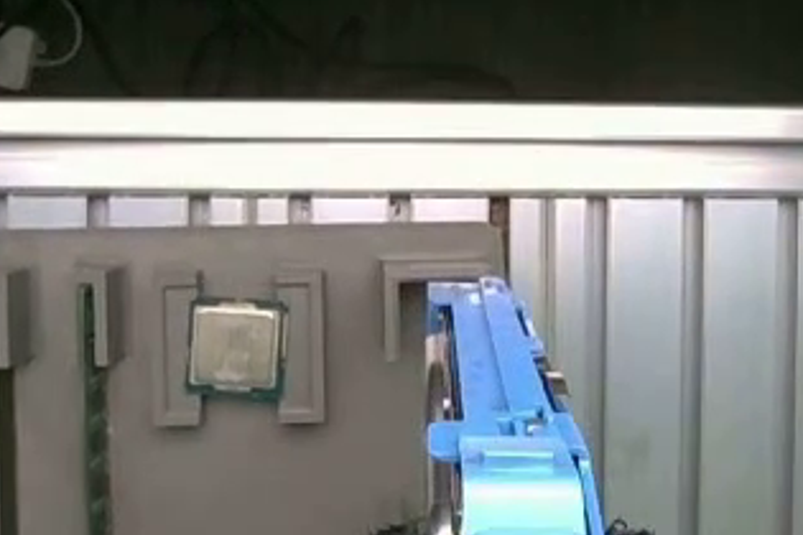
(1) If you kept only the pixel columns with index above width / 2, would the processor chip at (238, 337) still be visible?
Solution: No.
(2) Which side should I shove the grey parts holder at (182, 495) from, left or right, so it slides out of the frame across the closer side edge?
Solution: Right.
